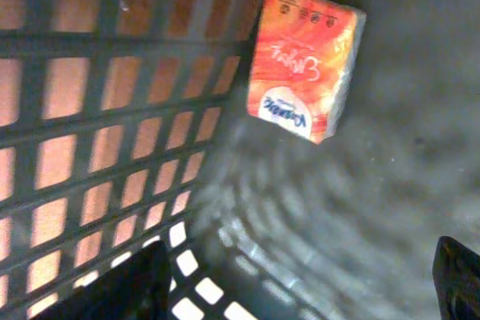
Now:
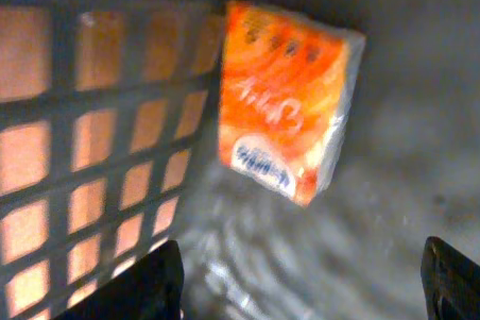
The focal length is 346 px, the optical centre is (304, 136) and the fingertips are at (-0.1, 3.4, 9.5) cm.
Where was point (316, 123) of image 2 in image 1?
[330, 76]
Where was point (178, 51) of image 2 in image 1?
[228, 19]
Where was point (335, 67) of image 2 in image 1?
[346, 31]
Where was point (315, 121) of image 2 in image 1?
[329, 74]
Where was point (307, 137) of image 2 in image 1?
[322, 87]
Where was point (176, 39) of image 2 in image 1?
[228, 10]
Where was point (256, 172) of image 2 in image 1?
[278, 120]
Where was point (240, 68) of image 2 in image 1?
[274, 33]
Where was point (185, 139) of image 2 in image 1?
[219, 96]
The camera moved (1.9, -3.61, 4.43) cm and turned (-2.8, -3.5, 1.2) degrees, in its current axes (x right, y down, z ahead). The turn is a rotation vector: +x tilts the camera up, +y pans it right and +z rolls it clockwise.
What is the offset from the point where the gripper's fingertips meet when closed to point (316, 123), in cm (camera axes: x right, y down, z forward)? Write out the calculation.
In image 1: (330, 76)
Lens distortion: small
Corrected for the turn = (330, 76) rotated by (2.8, 3.5, -1.2) degrees = (350, 57)
Parallax in y = 57 - 123 = -66 px
Pixels from centre = 57 - 136 = -79 px
Depth = (focal length · move down - pixels from centre · move ahead) / parallax = (346 · (-3.61) - (-79) · 4.43) / (-66) = (-1249.06 - (-349.97)) / (-66) = -899.09 / (-66) = 13.6 cm
Right of the camera = (x - centre x) · depth / focal length = (316 - 304) · 13.6 / 346 = 0.5 cm
Down from the camera = (y - centre y) · depth / focal length = (123 - 136) · 13.6 / 346 = -0.5 cm
From the fingertips = (right, down, depth) - fingertips = (0.5, -0.5, 13.6) - (-0.1, 3.4, 9.5) = (0.6, -3.9, 4.1) cm
Between the fingers? no
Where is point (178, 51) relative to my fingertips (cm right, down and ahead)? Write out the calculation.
In image 1: (228, 19)
Lens distortion: small
Corrected for the turn = (228, 19) rotated by (2.8, 3.5, -1.2) degrees = (246, 3)
Parallax in x = 246 - 178 = 68 px
Pixels from centre = 246 - 304 = -58 px
Depth = (focal length · move right - pixels from centre · move ahead) / parallax = (346 · 1.9 - (-58) · 4.43) / 68 = (657.4 - (-256.94)) / 68 = 914.34 / 68 = 13.4 cm
Right of the camera = (x - centre x) · depth / focal length = (178 - 304) · 13.4 / 346 = -4.9 cm
Down from the camera = (y - centre y) · depth / focal length = (51 - 136) · 13.4 / 346 = -3.3 cm
From the fingertips = (right, down, depth) - fingertips = (-4.9, -3.3, 13.4) - (-0.1, 3.4, 9.5) = (-4.8, -6.7, 3.9) cm
Between the fingers? no
